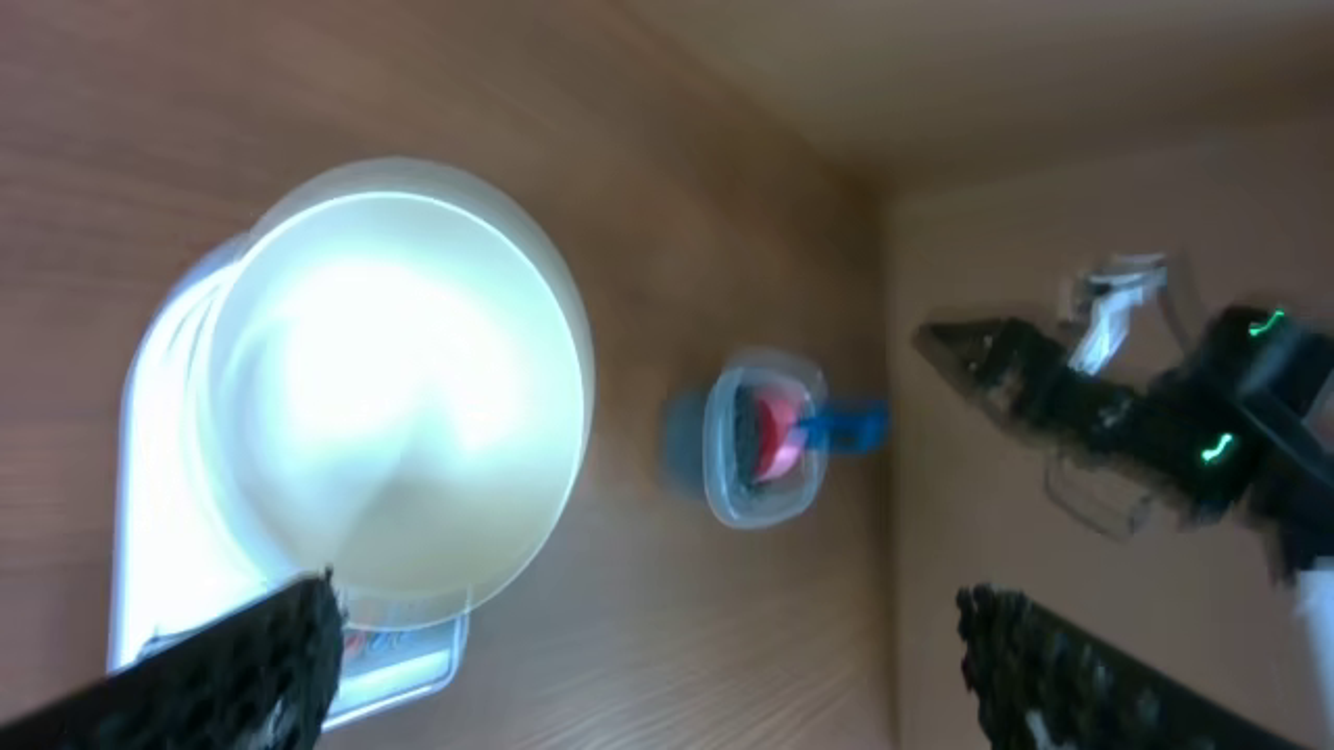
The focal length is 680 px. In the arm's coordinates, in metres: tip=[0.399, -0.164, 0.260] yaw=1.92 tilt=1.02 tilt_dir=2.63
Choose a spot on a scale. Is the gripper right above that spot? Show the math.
Scale: pixel (182, 576)
Going straight down, the gripper lands at: (147, 516)
Offset right in the image ≈ 0.013 m
Offset up in the image ≈ -0.024 m
Image right, in the arm's axes = (cos(yaw), sin(yaw)) = (cos(1.92), sin(1.92)) = (-0.342, 0.940)
Image up, in the arm's axes = (-sin(yaw), cos(yaw)) = (-0.940, -0.342)
Move = offset right × image right + offset up × image up = 0.013 × (-0.342, 0.940) + (-0.024) × (-0.940, -0.342) = (0.018, 0.020) m
New position = tip + move = (0.399, -0.164) + (0.018, 0.020) = (0.417, -0.144) m
Length of the move = √(0.018² + 0.020²) = 0.027 m
Lined up (within 0.02 m)? 0.027 ≥ 0.02, so no
